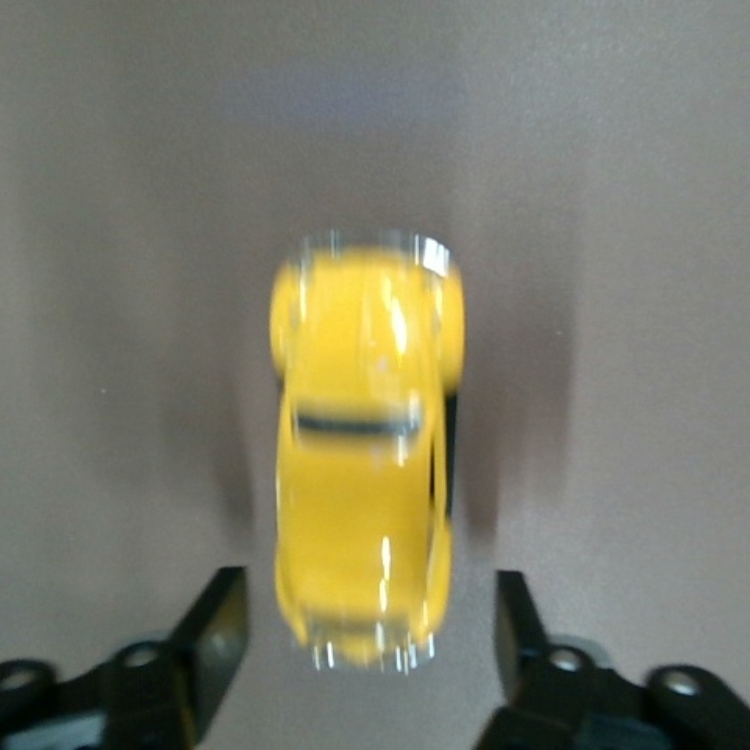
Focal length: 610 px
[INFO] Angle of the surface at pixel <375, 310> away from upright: 74 deg
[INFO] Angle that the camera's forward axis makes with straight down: 11 deg
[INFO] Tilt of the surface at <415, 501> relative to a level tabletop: 28 deg
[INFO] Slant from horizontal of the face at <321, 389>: 14 deg
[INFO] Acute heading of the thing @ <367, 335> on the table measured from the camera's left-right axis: 89 deg
